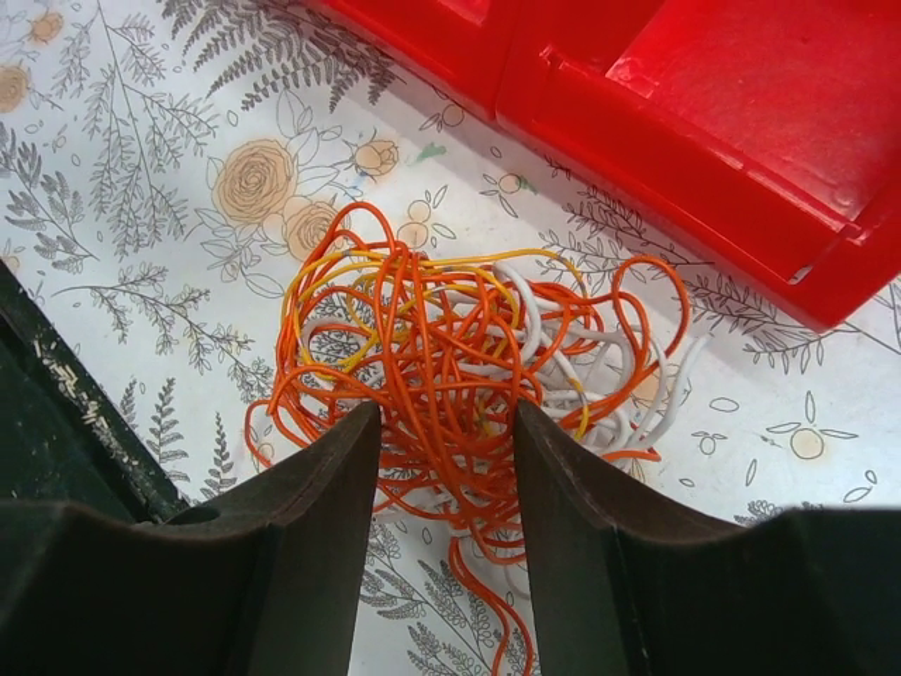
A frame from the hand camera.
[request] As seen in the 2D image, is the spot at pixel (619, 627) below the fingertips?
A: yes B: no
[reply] A
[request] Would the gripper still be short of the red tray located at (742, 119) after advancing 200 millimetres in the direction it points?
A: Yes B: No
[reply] B
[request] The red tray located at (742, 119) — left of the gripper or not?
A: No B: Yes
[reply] A
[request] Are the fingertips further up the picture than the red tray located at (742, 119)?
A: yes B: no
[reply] B
